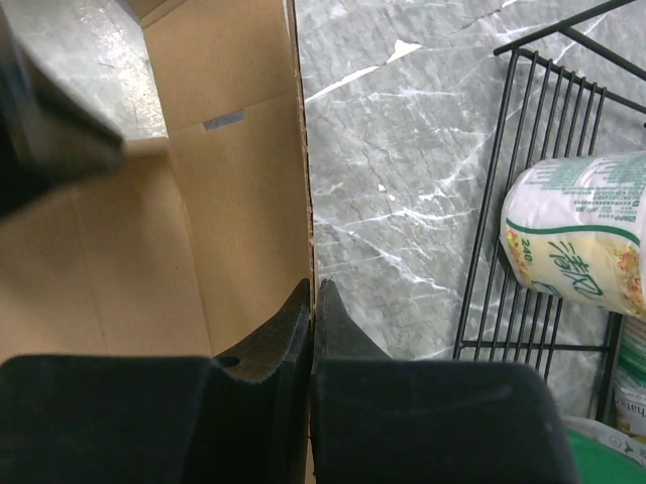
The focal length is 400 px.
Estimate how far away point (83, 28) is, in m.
0.185
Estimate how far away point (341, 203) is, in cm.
24.8
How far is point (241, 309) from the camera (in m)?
0.193
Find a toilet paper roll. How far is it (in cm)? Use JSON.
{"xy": [572, 224], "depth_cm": 23.2}
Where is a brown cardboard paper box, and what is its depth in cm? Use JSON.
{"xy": [169, 256], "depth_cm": 20.7}
